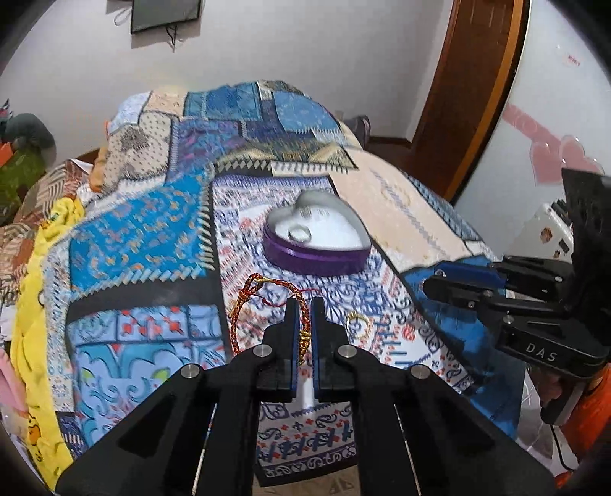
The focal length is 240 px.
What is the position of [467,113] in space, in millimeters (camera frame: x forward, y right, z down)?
(1274, 1248, -1024)

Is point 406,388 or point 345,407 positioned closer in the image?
point 406,388

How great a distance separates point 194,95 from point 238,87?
0.159 metres

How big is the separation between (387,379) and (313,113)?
31.81 inches

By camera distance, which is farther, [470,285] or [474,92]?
[474,92]

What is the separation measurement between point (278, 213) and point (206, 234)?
0.288 feet

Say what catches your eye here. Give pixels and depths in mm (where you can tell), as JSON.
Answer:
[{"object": "small gold ring", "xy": [357, 322]}, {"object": "purple heart-shaped tin", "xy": [317, 263], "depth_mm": 202}]

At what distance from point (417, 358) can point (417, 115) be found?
7.726ft

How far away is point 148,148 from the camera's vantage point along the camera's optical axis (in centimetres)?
45.5

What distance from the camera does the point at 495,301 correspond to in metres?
0.098

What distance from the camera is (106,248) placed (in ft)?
0.657

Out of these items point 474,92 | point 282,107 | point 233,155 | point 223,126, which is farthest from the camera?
point 474,92

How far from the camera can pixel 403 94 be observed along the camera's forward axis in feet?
5.377

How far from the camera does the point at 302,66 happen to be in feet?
4.035

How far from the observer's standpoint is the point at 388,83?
1516 mm

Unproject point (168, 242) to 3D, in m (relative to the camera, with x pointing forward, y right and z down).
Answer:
(0.222, -0.147, -0.004)

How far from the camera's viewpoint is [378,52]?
125.7cm

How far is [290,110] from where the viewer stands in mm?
687
